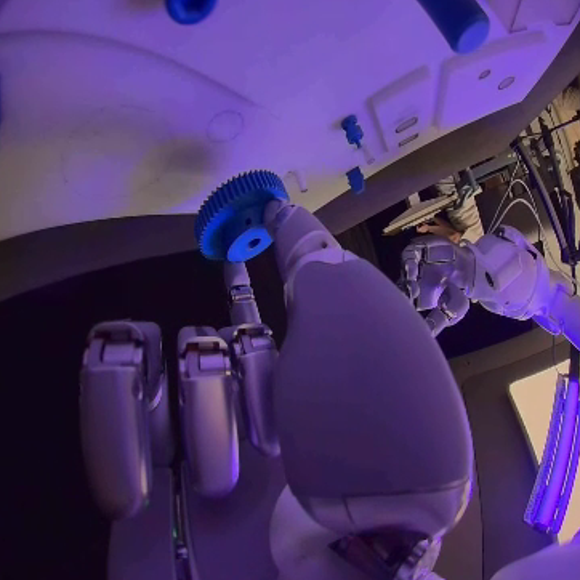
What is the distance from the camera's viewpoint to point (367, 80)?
0.115 meters

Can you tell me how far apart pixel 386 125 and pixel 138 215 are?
0.220m

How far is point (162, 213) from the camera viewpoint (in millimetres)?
163

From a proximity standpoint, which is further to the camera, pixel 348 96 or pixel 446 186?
pixel 446 186

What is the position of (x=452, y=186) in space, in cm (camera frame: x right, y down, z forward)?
(113.6, -59.8, 120.3)

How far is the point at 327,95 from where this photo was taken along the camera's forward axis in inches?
4.72

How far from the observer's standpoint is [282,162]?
18.1 cm

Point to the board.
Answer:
(120, 100)

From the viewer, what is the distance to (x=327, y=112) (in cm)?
13.8

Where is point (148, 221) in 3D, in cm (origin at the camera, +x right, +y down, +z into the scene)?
(-12.4, -4.9, 16.2)

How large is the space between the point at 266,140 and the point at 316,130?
0.041m

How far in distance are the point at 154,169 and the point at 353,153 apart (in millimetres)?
189

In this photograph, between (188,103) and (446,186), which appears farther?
(446,186)

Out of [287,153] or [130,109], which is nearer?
[130,109]

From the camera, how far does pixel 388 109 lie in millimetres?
140

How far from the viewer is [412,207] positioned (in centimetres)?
136.5

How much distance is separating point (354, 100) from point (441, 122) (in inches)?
5.10

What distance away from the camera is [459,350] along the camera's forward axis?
2.163 meters
